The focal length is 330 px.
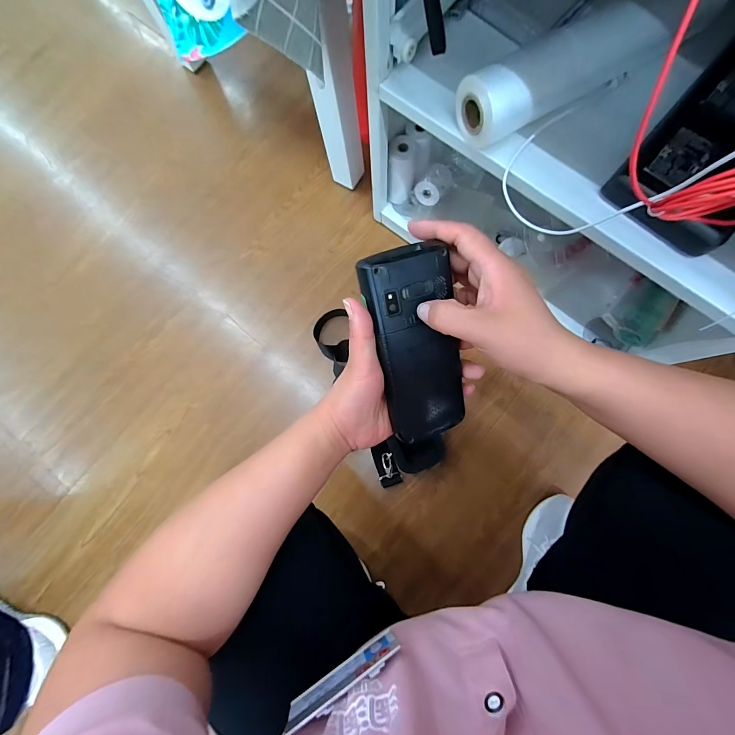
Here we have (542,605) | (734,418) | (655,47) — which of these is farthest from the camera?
(655,47)

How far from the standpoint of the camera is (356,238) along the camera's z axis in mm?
704

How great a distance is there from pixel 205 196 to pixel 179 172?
0.313ft

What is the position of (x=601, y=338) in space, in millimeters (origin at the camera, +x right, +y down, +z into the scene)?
(416, -52, 596)

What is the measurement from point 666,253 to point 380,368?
355 millimetres

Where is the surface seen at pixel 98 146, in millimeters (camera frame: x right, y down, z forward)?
(-609, -500, 756)

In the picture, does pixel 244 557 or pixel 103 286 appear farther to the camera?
pixel 103 286

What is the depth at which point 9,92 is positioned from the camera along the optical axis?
0.76 metres

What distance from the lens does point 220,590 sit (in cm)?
23.4

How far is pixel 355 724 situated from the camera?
0.618 feet

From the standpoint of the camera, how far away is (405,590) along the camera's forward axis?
59.7cm

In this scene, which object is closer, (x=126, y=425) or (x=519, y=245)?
(x=519, y=245)

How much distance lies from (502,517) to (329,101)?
2.481 feet

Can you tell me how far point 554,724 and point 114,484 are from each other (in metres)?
0.76

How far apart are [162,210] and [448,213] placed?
61.0cm

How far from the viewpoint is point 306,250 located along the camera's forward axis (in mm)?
710

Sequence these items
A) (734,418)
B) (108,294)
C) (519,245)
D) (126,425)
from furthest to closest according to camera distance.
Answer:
1. (108,294)
2. (126,425)
3. (519,245)
4. (734,418)

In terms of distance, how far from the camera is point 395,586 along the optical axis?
1.966 ft

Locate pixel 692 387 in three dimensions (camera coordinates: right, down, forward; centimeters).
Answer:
(20.6, 1.3, 21.2)

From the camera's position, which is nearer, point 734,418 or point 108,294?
point 734,418

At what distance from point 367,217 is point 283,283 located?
224mm

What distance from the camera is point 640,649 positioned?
0.18 m

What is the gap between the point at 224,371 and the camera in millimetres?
689
